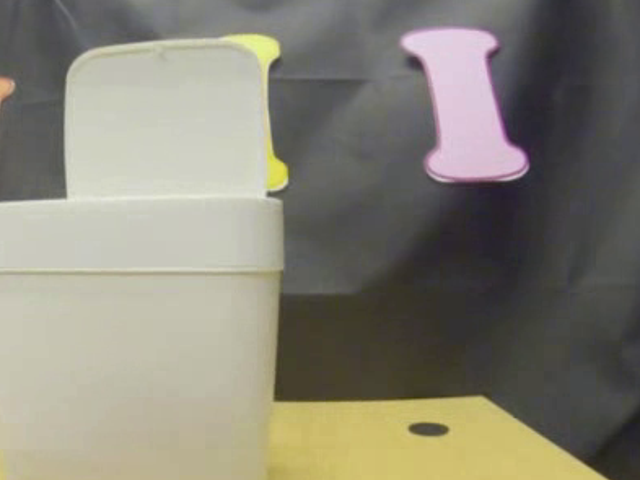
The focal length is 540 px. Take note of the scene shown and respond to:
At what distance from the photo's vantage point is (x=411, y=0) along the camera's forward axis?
2.675 feet

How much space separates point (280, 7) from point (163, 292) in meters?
0.734

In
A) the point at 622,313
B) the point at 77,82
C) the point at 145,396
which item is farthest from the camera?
the point at 622,313

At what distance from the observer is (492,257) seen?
0.765 meters

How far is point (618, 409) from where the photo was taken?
0.738 meters

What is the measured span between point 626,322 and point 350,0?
75.1 centimetres

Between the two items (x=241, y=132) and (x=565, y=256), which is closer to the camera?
(x=241, y=132)

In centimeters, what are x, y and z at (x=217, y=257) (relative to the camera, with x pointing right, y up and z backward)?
(-5.7, -1.1, -28.6)

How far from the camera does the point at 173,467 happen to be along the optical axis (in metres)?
0.287

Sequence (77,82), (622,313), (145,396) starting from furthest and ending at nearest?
(622,313) > (77,82) > (145,396)

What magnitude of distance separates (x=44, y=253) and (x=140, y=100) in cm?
25.1

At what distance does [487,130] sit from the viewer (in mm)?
771

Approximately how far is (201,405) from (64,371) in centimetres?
8.7

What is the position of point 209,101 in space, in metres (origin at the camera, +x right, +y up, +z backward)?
(-0.097, 0.149, -0.466)

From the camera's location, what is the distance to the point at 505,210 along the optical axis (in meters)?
0.766

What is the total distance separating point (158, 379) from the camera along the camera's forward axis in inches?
11.11

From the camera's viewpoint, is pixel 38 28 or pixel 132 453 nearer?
pixel 132 453

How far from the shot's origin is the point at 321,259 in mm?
766

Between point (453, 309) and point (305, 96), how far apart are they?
431mm

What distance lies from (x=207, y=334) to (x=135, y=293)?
4.9 cm

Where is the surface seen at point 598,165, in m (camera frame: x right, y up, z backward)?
(0.469, 0.149, -0.766)

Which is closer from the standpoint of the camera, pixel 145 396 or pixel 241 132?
pixel 145 396

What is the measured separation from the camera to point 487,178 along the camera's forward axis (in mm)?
766
